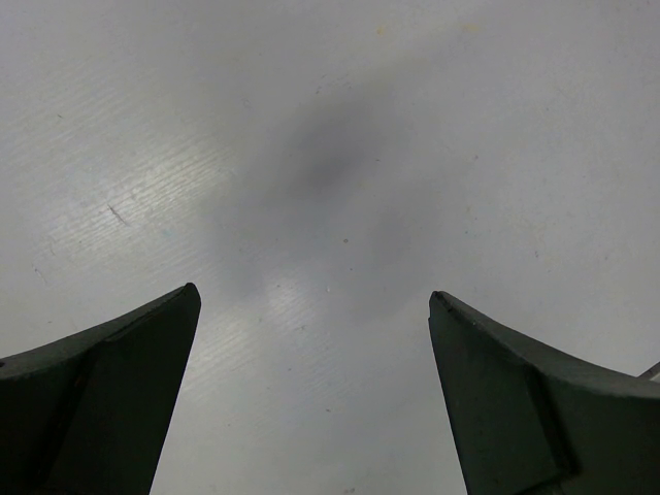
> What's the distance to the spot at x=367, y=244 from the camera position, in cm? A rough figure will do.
roughly 31cm
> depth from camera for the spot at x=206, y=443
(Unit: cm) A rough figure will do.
roughly 32cm
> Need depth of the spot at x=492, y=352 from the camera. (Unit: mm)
roughly 92mm
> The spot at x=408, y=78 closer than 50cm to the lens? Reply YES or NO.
YES
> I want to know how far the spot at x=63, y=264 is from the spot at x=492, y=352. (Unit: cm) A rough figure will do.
roughly 28cm
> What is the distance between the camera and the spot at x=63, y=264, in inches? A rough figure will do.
roughly 11in
